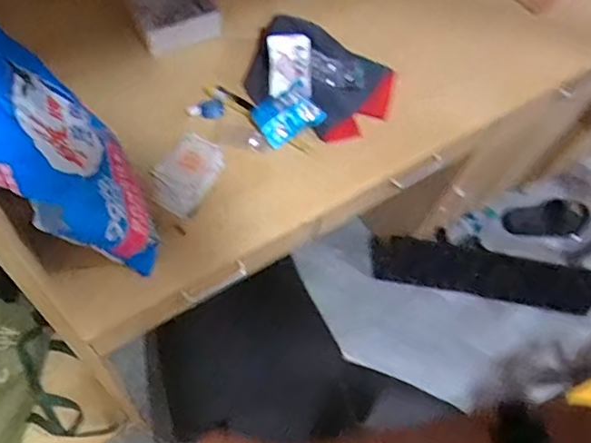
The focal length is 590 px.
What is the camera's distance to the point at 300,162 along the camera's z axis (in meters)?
0.869

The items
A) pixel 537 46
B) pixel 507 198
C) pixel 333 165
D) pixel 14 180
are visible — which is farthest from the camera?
pixel 507 198

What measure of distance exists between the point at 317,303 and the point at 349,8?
69.9 centimetres

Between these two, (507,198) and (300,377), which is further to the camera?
(507,198)

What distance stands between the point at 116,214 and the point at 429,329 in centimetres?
100.4

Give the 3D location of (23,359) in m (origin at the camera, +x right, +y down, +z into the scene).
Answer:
(-0.602, 0.306, 1.260)

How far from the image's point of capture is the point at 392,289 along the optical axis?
150.6 cm

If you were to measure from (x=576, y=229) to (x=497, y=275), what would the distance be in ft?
0.987

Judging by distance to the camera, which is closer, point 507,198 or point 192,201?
point 192,201

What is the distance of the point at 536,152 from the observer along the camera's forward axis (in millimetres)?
1485

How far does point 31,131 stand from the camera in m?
0.582

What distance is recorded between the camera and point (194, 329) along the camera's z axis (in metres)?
1.392

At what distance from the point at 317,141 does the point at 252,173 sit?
10.7 centimetres

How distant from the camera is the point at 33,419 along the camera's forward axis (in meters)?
1.184

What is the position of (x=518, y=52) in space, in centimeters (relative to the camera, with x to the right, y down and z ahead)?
(44.3, -33.7, 119.7)

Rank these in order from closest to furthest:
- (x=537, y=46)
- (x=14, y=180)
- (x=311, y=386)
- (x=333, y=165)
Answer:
(x=14, y=180), (x=333, y=165), (x=537, y=46), (x=311, y=386)

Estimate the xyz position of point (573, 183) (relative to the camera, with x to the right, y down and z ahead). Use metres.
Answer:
(0.768, -0.104, 1.676)

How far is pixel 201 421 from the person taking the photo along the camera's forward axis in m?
1.342

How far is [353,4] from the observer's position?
4.241ft

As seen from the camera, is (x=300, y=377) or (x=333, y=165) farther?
(x=300, y=377)

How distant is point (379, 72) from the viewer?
3.001 feet

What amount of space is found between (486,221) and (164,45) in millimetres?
1019

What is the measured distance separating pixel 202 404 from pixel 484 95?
0.962 metres
